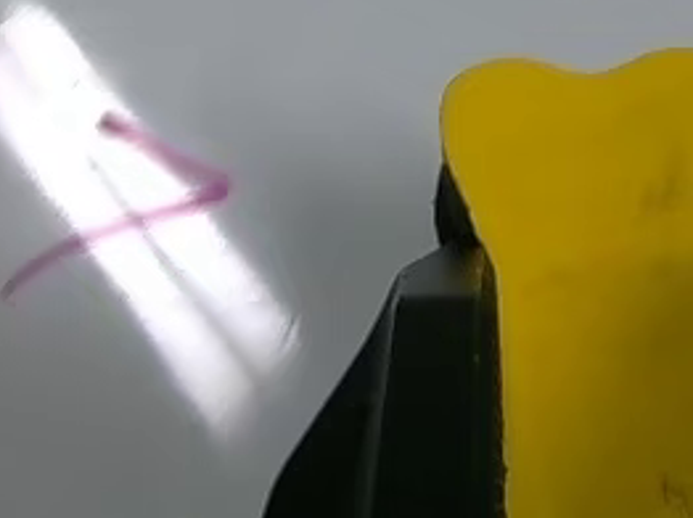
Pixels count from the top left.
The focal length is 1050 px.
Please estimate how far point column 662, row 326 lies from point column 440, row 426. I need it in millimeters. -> About 31 mm.
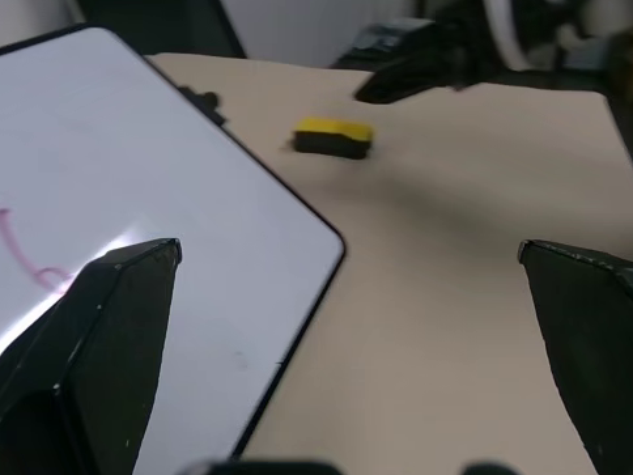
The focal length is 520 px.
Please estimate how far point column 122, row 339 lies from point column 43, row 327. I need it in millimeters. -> About 11 mm.
